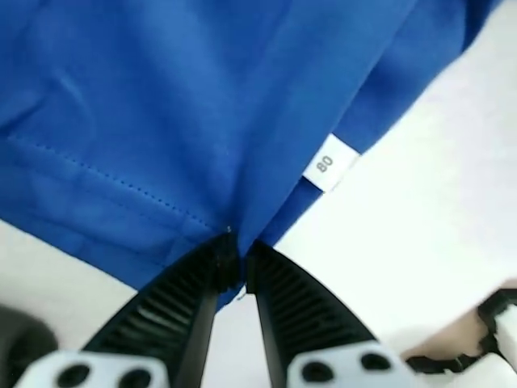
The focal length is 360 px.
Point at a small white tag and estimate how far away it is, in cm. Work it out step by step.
Location: (334, 158)
Endpoints: (314, 185), (345, 144)
Size in the image = sqrt((345 - 314)**2 + (185 - 144)**2) = 51 px
Physical size ~ 1.7 cm
Depth = focal length * physical size / size in the image = 360 * 1.7 / 51 = 12.0 cm
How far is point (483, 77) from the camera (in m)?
0.12
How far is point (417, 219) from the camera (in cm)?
14.0
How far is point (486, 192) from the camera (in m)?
0.14
